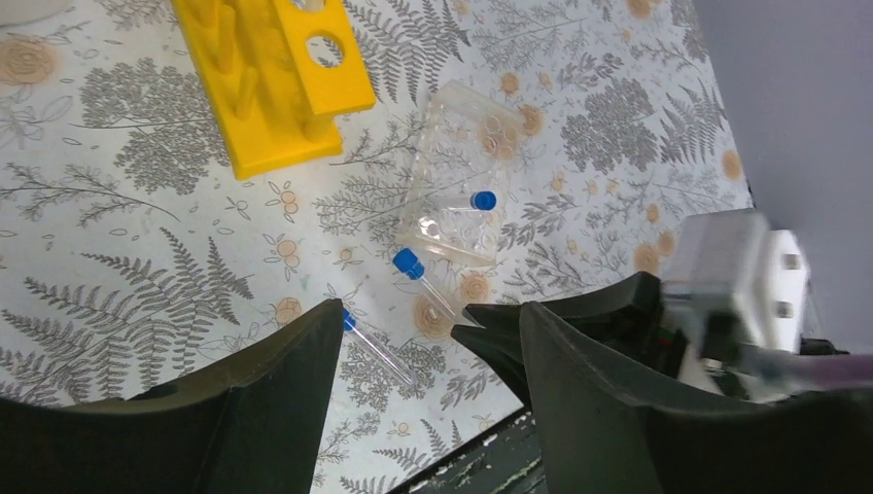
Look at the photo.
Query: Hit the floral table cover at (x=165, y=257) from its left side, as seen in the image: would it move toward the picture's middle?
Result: Yes.
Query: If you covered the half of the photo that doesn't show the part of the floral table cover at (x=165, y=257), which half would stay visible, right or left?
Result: Left.
